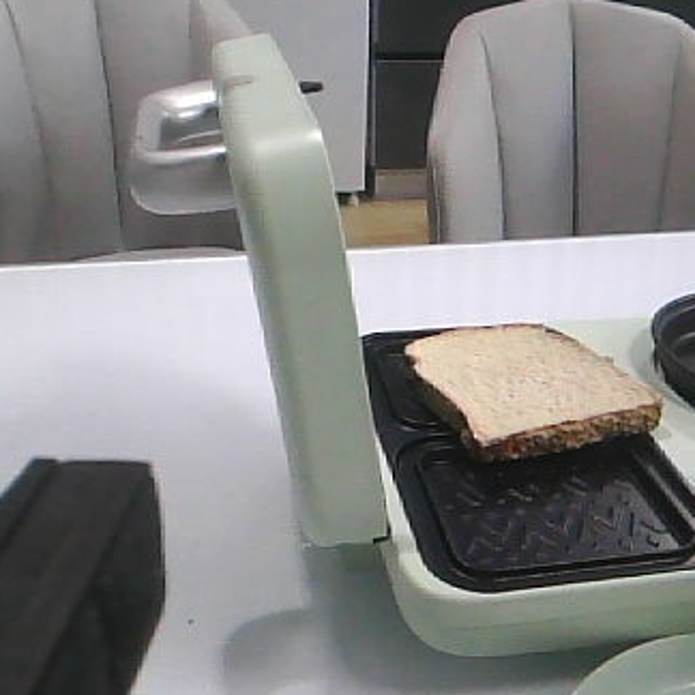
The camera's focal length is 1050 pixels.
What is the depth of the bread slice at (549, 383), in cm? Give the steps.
Real span ≈ 10.7 cm
Edges: (429, 403), (622, 371)
Span in pixels = √((622 - 429)² + (403 - 371)²) = 196 px
Depth = focal length × real span / span in pixels = 1050 × 10.7 / 196 = 57.3 cm
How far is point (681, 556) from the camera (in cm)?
44.6
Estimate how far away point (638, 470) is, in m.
0.505
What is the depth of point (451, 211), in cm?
133.9
